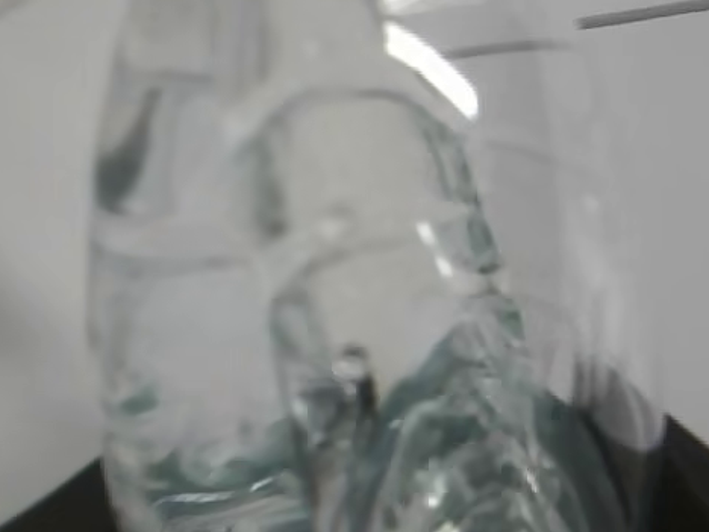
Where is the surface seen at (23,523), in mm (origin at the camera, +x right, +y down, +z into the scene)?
(-33, 26, 79)

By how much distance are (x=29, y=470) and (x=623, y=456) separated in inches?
6.53

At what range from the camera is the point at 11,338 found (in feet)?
0.67

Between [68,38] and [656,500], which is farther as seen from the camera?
[68,38]

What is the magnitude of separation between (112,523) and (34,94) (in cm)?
17.4

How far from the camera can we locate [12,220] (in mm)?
209

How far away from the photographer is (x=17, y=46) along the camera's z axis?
21.7 cm

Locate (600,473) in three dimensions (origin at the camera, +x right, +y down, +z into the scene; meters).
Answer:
(0.034, 0.029, 0.103)

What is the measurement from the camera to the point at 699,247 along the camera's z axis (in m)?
0.36

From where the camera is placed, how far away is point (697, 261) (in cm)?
35.7

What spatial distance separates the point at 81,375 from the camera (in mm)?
224

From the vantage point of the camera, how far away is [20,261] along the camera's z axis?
0.21 meters

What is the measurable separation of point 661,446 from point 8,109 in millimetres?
191

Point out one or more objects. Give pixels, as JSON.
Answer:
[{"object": "bottle", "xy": [359, 366]}]

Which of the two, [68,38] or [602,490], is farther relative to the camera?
[68,38]

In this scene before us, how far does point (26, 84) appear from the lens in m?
0.22

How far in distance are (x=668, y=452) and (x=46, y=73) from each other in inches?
8.01
